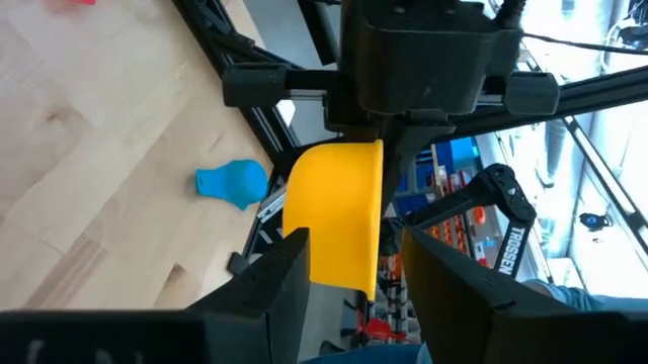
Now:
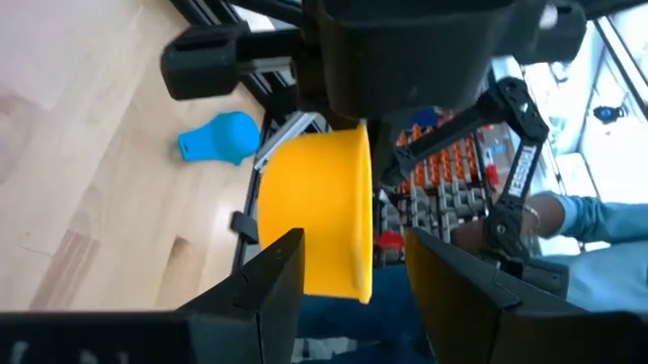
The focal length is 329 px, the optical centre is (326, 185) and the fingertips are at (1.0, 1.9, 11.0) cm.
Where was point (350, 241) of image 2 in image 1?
[363, 237]
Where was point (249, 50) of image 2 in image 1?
[291, 81]
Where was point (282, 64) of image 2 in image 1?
[317, 95]
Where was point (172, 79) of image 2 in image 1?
[229, 89]
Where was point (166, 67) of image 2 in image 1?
[229, 82]
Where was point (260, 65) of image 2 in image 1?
[298, 94]
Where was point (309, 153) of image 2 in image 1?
[333, 158]
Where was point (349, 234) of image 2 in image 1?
[362, 230]
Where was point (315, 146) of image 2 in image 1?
[338, 152]
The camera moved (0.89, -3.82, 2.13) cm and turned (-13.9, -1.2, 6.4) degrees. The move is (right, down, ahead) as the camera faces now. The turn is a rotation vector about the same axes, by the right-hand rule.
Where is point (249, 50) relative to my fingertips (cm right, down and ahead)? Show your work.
Match in image 1: (291, 81)
Lens distortion: small
With the camera's turn undone = (291, 81) rotated by (13.9, 1.2, -6.4) degrees = (277, -11)
Parallax in y = -11 - 50 = -61 px
Pixels from centre = -11 - 185 = -196 px
Depth = (focal length × move down - pixels from centre × move ahead) / parallax = (329 × (-3.82) - (-196) × 2.13) / (-61) = (-1256.78 - (-417.48)) / (-61) = -839.3 / (-61) = 13.8 cm
Right of the camera = (x - centre x) × depth / focal length = (249 - 326) × 13.8 / 329 = -3.2 cm
Down from the camera = (y - centre y) × depth / focal length = (50 - 185) × 13.8 / 329 = -5.7 cm
Offset = (right, down, depth) - fingertips = (-3.2, -5.7, 13.8) - (1.0, 1.9, 11.0) = (-4.2, -7.6, 2.8) cm
If I closed now, would that point be between the fingertips? no
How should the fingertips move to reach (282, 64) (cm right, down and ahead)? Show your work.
Match in image 1: (317, 95)
Lens distortion: small
With the camera's turn undone = (317, 95) rotated by (13.9, 1.2, -6.4) degrees = (308, 3)
Parallax in y = 3 - 64 = -61 px
Pixels from centre = 3 - 185 = -182 px
Depth = (focal length × move down - pixels from centre × move ahead) / parallax = (329 × (-3.82) - (-182) × 2.13) / (-61) = (-1256.78 - (-387.66)) / (-61) = -869.12 / (-61) = 14.2 cm
Right of the camera = (x - centre x) × depth / focal length = (282 - 326) × 14.2 / 329 = -1.9 cm
Down from the camera = (y - centre y) × depth / focal length = (64 - 185) × 14.2 / 329 = -5.2 cm
Offset = (right, down, depth) - fingertips = (-1.9, -5.2, 14.2) - (1.0, 1.9, 11.0) = (-2.9, -7.1, 3.2) cm
If I closed now, would that point be between the fingertips? no
